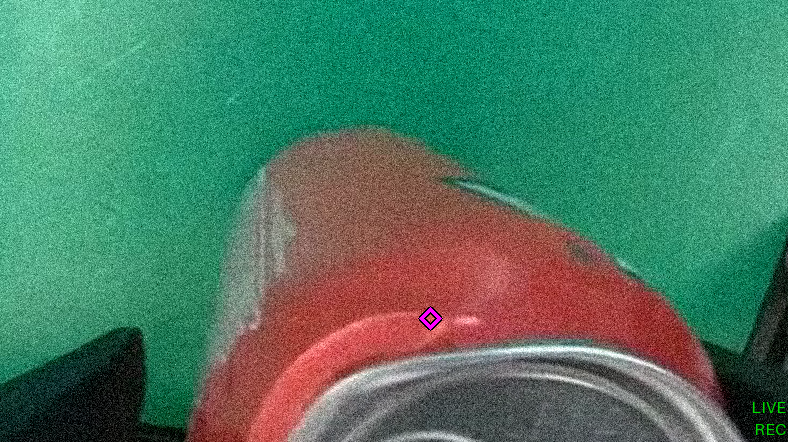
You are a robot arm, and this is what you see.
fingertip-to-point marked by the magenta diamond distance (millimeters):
50
